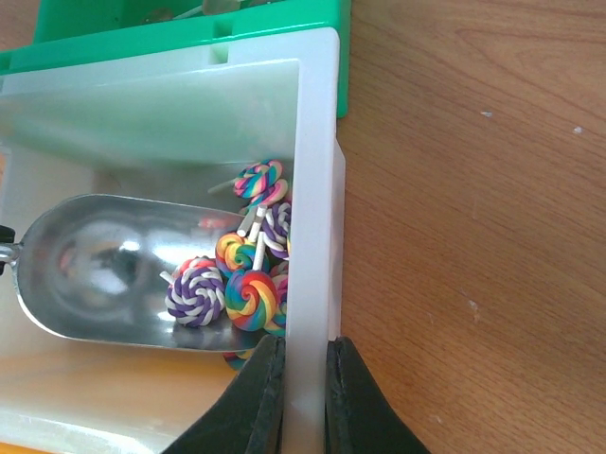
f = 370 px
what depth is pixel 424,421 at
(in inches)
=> 6 inches
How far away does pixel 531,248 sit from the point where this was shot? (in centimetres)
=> 15 centimetres
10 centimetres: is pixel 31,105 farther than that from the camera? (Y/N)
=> Y
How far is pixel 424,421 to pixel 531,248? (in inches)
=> 3 inches
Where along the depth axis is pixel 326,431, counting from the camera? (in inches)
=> 3 inches
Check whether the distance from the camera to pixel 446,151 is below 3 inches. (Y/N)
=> N
